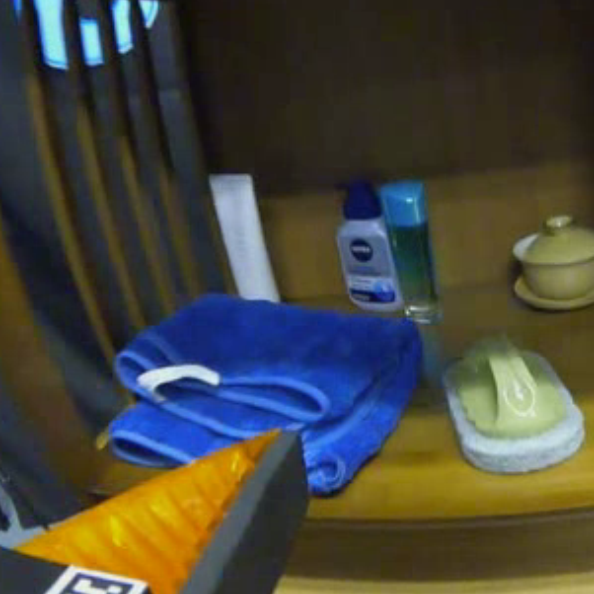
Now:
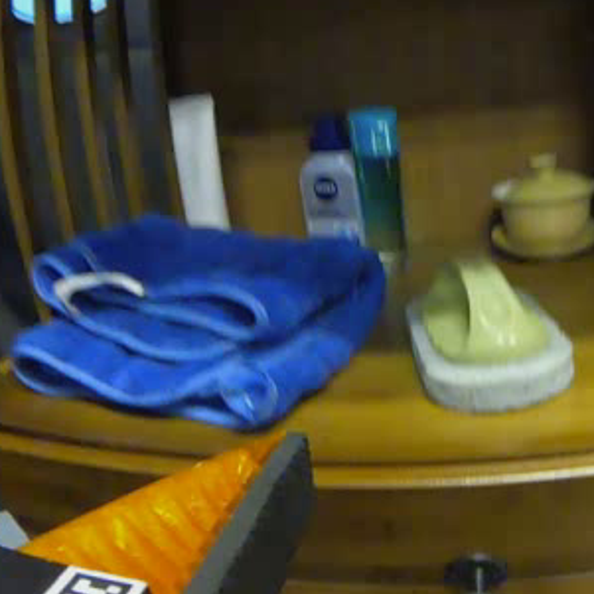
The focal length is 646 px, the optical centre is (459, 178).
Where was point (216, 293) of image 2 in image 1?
[282, 383]
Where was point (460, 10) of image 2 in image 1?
[477, 73]
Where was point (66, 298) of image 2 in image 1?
[151, 389]
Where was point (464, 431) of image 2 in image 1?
[495, 488]
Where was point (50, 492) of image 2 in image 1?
hidden
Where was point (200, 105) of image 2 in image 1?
[239, 182]
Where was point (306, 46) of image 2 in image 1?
[333, 110]
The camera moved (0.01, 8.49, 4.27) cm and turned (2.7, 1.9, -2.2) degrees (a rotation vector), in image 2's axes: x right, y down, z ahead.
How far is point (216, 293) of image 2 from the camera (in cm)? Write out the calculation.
Same point in image 1: (282, 383)
Lens distortion: too large to triangulate
Depth ≈ 30.1 cm
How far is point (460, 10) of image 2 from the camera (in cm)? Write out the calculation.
Same point in image 1: (477, 73)
Lens distortion: too large to triangulate
Depth ≈ 54.3 cm
